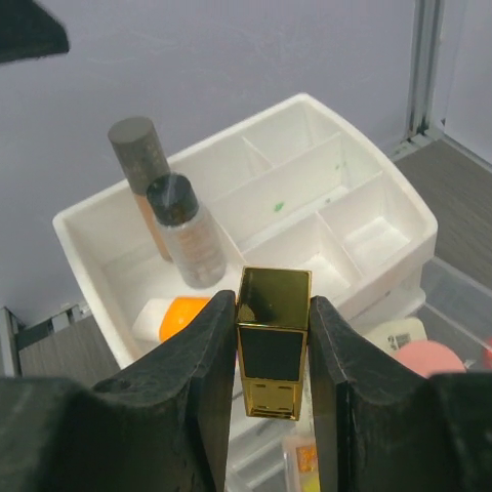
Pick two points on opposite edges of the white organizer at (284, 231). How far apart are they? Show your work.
Physical size ≈ 23.1 cm
Edge pixels: (95, 318), (398, 170)
Size in pixels = √((398 - 95)² + (318 - 170)²) = 337 px
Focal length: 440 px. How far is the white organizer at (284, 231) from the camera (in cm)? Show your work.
Depth = focal length · physical size / size in pixels = 440 · 23.1 / 337 = 30.2 cm
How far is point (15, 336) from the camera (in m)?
0.612
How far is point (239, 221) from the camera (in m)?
0.353
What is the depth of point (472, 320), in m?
0.343
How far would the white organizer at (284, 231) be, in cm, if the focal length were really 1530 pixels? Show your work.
Depth = focal length · physical size / size in pixels = 1530 · 23.1 / 337 = 104.9 cm
